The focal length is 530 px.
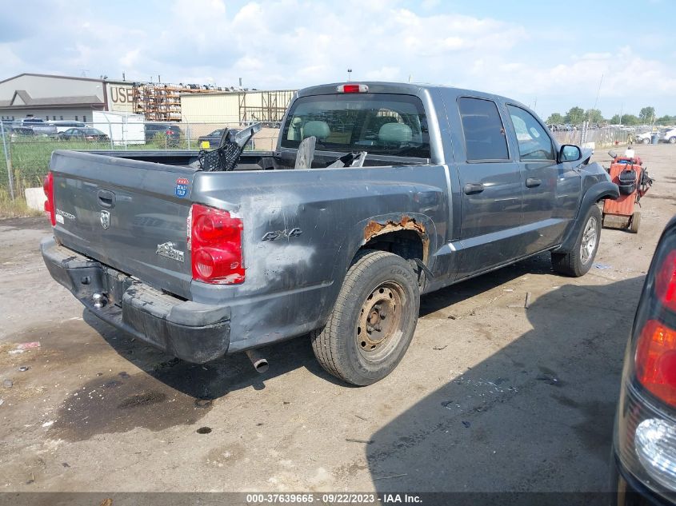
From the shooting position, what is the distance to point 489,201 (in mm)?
4441

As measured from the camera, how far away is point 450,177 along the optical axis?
4.05 m

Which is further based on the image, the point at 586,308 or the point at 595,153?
the point at 595,153

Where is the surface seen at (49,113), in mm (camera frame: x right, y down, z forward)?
(-28429, -13702, 52312)

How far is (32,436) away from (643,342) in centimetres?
325

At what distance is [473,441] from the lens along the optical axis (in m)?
3.10

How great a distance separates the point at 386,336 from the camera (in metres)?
3.88

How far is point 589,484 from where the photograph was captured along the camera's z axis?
2766 mm

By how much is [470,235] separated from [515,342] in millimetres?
1000

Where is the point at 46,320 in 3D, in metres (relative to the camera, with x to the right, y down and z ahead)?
(-2.69, 0.62, 4.89)

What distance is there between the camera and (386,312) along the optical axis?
386 centimetres

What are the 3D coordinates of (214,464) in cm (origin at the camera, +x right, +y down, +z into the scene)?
(-67, 115, 290)

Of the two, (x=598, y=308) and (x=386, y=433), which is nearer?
(x=386, y=433)

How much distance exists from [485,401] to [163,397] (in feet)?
7.10

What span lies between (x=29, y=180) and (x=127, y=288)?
32.9ft

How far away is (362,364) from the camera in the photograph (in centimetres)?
361

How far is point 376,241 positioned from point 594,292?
3.26m

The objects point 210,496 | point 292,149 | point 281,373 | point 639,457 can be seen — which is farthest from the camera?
point 292,149

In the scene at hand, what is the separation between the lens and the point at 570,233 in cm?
589

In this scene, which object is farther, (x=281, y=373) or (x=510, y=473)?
(x=281, y=373)

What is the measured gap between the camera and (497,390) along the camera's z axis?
370 centimetres

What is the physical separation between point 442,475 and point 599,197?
180 inches

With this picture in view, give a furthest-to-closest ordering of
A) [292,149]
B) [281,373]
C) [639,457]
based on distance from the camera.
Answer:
[292,149] → [281,373] → [639,457]
